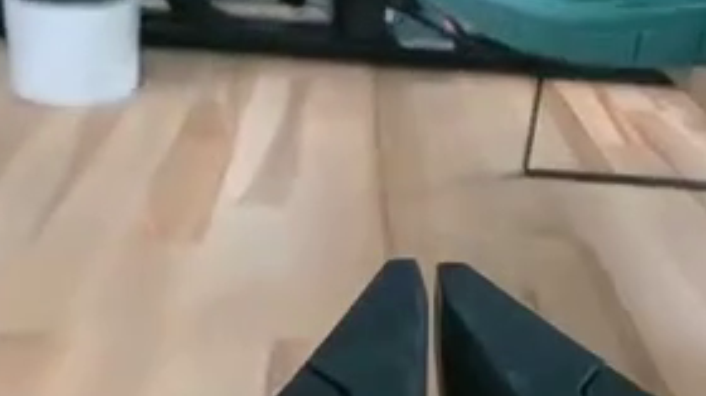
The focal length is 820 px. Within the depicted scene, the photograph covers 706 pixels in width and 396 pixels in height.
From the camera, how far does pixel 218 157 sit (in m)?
0.553

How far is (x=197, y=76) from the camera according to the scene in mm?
691

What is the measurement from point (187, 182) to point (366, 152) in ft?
0.425

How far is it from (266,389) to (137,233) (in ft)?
0.480

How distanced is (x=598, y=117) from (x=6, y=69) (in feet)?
1.598

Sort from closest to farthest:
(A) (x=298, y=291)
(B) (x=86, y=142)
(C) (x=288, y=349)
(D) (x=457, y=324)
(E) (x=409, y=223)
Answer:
(D) (x=457, y=324) < (C) (x=288, y=349) < (A) (x=298, y=291) < (E) (x=409, y=223) < (B) (x=86, y=142)

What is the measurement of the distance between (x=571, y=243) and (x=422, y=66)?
12.31 inches

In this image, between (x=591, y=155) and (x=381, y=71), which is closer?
(x=591, y=155)

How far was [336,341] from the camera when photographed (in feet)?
0.268

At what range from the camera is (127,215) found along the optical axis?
1.560ft

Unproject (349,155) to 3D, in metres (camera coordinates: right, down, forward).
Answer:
(-0.002, -0.030, 0.572)

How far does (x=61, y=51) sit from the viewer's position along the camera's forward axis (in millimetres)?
598

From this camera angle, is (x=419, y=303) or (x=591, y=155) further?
(x=591, y=155)

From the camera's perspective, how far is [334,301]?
415 millimetres

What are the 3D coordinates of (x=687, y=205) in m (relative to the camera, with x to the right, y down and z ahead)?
(0.222, 0.005, 0.541)

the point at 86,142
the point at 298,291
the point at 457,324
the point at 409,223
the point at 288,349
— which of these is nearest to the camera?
the point at 457,324

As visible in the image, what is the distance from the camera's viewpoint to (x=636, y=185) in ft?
1.850

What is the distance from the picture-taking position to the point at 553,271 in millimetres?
458

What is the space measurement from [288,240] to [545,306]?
0.474 ft

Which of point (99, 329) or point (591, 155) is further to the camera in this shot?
point (591, 155)

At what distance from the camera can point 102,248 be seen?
443 millimetres

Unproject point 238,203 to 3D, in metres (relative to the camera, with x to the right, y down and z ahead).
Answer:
(-0.069, 0.003, 0.501)

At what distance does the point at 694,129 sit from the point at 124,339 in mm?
493
